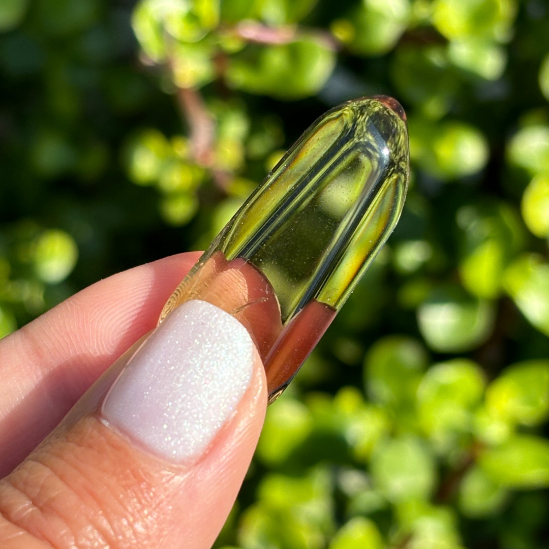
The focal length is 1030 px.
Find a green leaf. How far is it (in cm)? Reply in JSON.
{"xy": [282, 68], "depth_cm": 14.5}
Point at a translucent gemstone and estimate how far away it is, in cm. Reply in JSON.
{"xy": [308, 232], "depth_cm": 11.3}
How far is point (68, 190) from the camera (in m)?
0.178
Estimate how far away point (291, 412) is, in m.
0.148
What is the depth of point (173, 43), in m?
0.144
